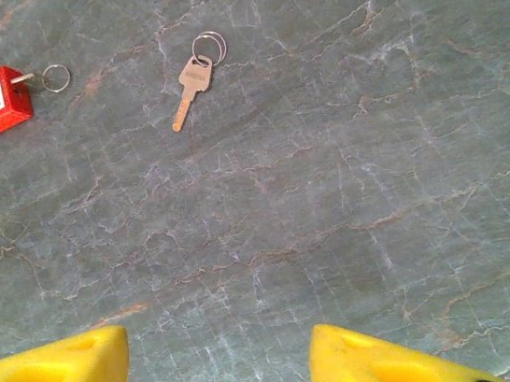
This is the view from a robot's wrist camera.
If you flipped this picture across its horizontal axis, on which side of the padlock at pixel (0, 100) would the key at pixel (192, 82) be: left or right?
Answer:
Right.
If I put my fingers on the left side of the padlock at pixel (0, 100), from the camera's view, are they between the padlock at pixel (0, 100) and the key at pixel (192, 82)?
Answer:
No.
